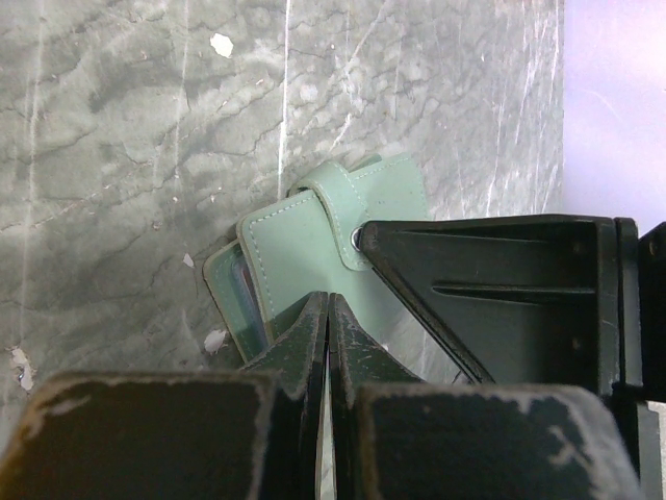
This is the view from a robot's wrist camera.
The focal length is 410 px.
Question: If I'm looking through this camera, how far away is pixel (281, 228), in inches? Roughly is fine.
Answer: 5 in or so.

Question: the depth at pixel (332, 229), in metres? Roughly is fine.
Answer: 0.15 m.

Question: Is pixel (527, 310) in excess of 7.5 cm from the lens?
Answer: Yes.

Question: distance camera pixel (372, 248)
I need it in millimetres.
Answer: Around 153 mm.

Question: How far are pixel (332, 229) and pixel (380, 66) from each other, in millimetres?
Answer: 92 mm or so.

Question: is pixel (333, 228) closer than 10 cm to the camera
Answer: No.

